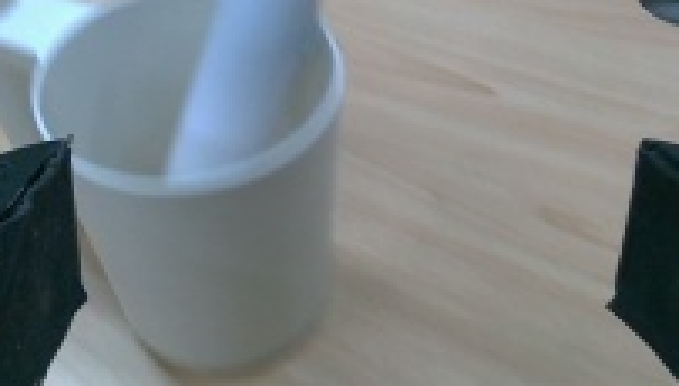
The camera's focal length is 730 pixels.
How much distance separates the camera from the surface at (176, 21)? approx. 20 cm
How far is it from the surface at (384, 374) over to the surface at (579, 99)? approx. 15 cm
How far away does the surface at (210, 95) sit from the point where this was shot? approx. 18 cm
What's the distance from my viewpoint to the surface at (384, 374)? approx. 23 cm
